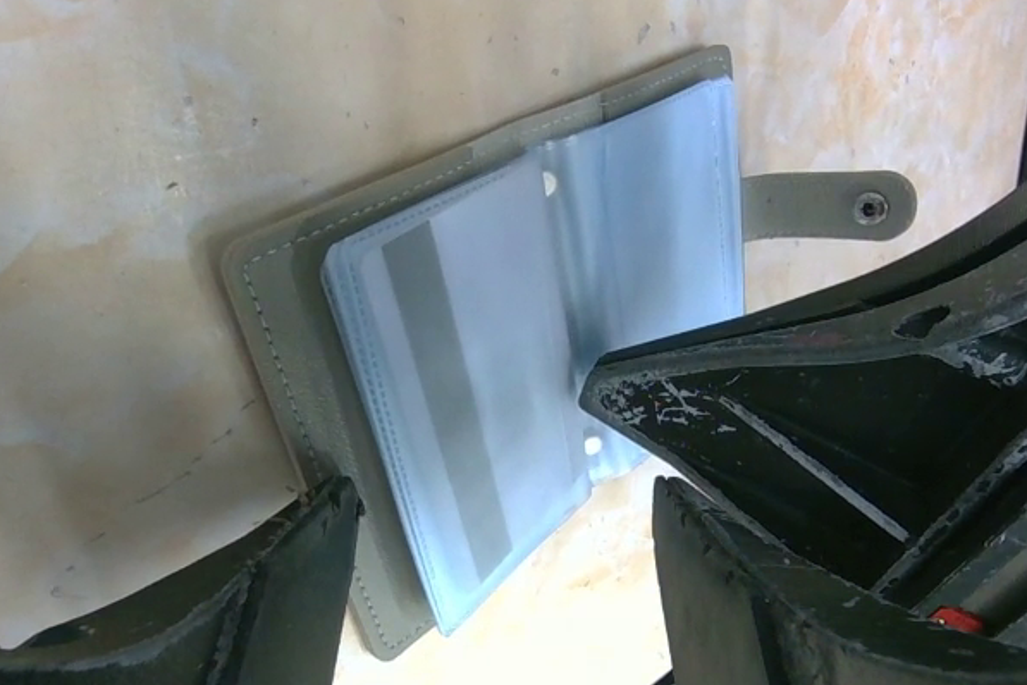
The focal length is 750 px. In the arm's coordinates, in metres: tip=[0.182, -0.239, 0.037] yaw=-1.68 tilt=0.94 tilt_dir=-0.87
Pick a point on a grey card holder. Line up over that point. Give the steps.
Grey card holder: at (274, 259)
Where the gripper would land: (434, 467)
Offset right in the picture ≈ -0.033 m
Offset up in the picture ≈ 0.047 m
Picture right, in the arm's axes = (cos(yaw), sin(yaw)) = (cos(-1.68), sin(-1.68)) = (-0.109, -0.994)
Picture up, in the arm's axes = (-sin(yaw), cos(yaw)) = (0.994, -0.109)
Move = offset right × picture right + offset up × picture up = -0.033 × (-0.109, -0.994) + 0.047 × (0.994, -0.109) = (0.050, 0.028) m
Target = tip + move = (0.182, -0.239) + (0.050, 0.028) = (0.232, -0.211) m
Length of the move = √(0.050² + 0.028²) = 0.057 m
Lined up before the move (within 0.02 m)? 0.057 ≥ 0.02, so no
